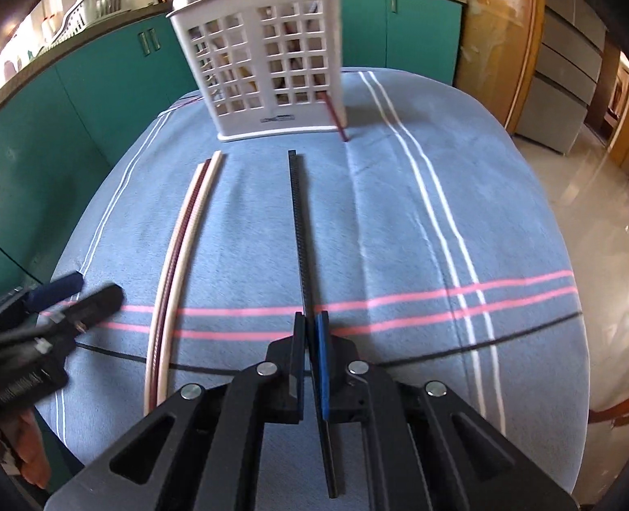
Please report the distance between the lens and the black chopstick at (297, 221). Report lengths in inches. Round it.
Approx. 7 inches

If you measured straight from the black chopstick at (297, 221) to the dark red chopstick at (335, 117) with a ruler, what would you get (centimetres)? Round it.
Approx. 11 centimetres

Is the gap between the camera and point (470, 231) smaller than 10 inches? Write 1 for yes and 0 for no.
1

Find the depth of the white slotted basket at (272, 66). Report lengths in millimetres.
Approx. 168 millimetres

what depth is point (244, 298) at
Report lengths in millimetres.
Approx. 142 millimetres

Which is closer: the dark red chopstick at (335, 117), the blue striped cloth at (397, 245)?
The blue striped cloth

